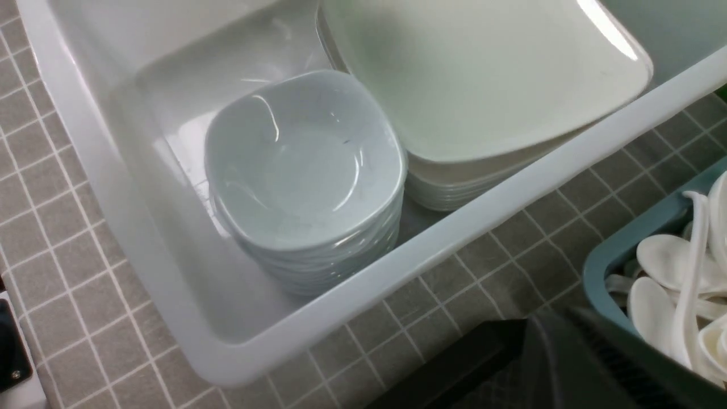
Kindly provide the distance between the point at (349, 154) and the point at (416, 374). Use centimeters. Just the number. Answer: 18.0
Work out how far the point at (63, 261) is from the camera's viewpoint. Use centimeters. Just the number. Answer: 48.1
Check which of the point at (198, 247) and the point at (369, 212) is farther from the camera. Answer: point at (198, 247)
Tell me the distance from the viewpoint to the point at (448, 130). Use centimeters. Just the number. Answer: 43.3
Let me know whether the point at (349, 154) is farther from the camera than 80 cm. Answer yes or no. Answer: no
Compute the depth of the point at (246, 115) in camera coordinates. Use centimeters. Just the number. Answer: 35.8
